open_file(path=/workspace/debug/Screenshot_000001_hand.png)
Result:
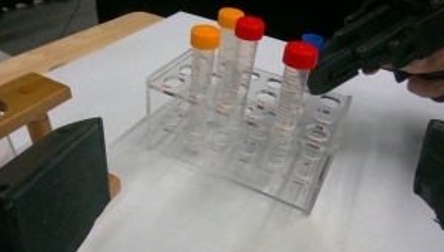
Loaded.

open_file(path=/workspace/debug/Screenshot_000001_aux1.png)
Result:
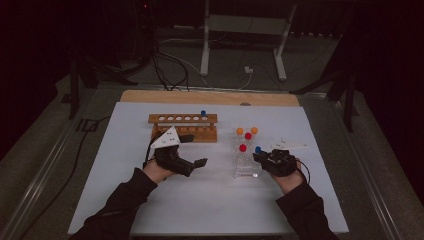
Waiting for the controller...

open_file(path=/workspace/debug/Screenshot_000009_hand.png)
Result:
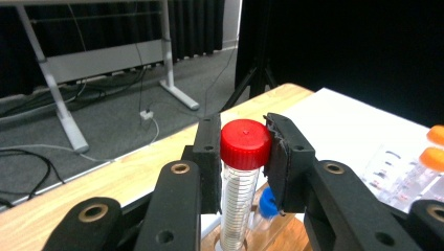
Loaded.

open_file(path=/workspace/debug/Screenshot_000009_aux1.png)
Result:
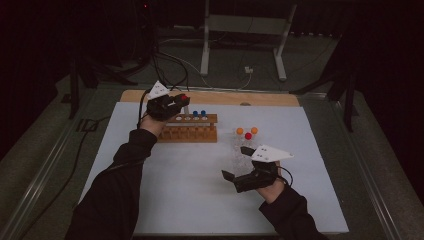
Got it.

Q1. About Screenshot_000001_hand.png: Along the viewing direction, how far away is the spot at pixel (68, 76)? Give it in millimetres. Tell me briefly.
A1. Approximately 384 mm.

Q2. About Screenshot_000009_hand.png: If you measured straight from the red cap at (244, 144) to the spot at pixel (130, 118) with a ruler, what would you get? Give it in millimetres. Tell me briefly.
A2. They're about 1509 mm apart.

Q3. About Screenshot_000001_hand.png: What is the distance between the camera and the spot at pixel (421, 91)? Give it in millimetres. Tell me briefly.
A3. About 285 mm.

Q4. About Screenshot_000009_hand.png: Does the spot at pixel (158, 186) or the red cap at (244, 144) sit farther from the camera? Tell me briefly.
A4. the red cap at (244, 144)

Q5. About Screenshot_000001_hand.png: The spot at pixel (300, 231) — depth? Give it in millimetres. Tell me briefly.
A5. Maybe 245 mm.

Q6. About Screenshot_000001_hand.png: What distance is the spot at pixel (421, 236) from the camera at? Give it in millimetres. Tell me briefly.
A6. Around 252 mm.

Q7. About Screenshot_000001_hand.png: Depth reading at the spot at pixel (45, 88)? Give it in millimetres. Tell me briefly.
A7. About 211 mm.

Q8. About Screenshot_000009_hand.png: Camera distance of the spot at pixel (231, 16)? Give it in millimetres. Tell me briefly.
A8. Close to 2484 mm.

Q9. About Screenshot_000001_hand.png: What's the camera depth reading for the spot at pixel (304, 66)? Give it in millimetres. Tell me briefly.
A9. Around 200 mm.

